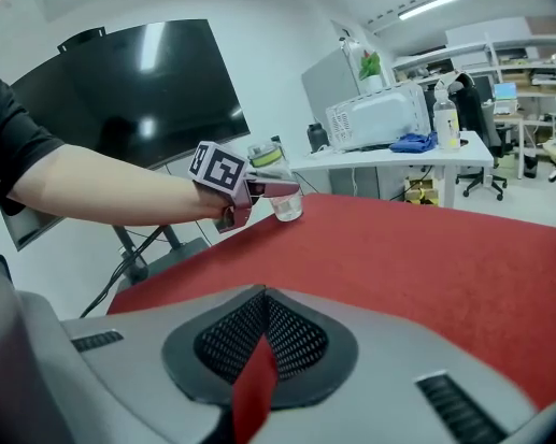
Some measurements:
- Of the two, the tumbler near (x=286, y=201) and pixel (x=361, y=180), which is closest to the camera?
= tumbler near (x=286, y=201)
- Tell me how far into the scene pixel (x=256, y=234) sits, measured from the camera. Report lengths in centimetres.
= 36.7
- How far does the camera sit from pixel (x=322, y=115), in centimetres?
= 126.2
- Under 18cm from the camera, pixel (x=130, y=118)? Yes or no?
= No.
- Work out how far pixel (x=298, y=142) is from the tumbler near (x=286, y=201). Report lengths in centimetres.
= 116.6
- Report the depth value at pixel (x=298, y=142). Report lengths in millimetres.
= 1307
